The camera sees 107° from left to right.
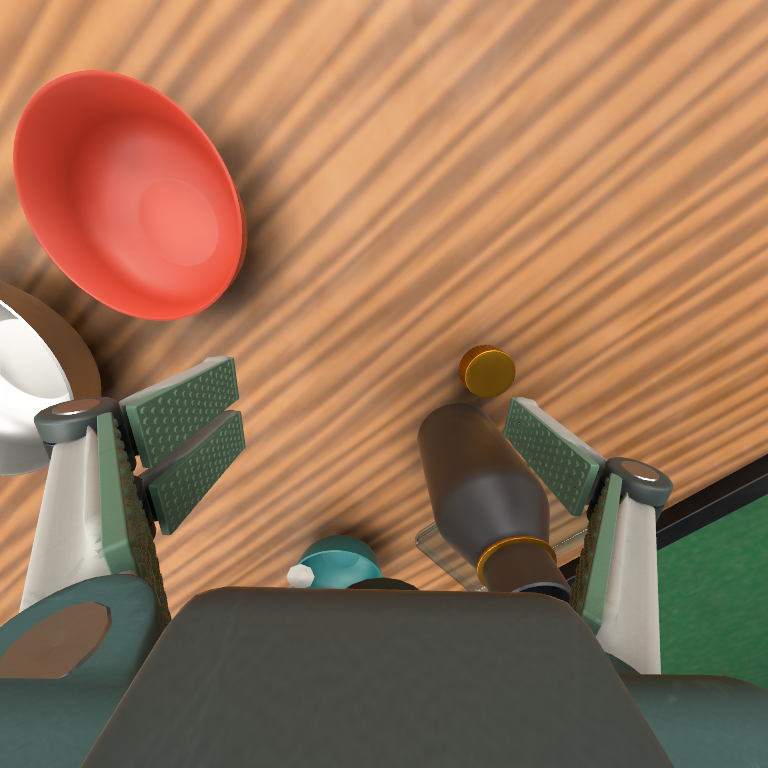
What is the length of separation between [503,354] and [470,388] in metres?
0.041

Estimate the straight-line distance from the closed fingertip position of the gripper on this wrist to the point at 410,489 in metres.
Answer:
0.185

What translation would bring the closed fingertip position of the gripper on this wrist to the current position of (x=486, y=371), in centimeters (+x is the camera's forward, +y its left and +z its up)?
(7.7, -9.6, 2.8)

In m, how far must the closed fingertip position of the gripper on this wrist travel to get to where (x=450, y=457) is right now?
0.076

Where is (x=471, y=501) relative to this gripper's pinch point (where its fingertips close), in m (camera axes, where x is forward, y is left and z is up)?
(0.003, -0.060, -0.057)

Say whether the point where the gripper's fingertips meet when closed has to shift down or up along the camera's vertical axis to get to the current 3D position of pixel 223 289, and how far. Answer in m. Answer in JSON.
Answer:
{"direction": "up", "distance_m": 0.082}

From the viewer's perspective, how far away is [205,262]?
23.0 cm

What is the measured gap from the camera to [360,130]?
207 millimetres

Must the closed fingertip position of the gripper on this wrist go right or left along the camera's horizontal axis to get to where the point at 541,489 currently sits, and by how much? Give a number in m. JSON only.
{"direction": "right", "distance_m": 0.109}

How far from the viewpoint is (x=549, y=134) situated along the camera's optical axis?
210 mm

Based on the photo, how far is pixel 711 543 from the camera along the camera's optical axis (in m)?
1.363

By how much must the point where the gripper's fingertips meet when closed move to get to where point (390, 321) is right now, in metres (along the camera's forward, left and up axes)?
(0.082, -0.011, 0.073)

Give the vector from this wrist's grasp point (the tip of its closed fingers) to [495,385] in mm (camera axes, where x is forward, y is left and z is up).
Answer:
(82, -106, 15)

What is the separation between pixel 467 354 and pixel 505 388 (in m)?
0.046

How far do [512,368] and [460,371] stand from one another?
0.147 ft

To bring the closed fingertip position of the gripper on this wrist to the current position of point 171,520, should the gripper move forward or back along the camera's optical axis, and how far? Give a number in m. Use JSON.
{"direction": "back", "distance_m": 0.057}

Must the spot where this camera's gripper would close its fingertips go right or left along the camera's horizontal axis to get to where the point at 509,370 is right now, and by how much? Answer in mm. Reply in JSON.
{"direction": "right", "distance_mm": 117}

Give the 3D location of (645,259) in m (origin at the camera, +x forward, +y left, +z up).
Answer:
(0.241, -0.223, 0.106)

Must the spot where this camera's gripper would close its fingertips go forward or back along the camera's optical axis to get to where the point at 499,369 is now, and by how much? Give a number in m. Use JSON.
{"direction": "forward", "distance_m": 0.076}

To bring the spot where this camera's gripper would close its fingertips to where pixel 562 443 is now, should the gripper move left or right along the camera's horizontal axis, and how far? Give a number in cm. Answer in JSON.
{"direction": "right", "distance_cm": 8.5}
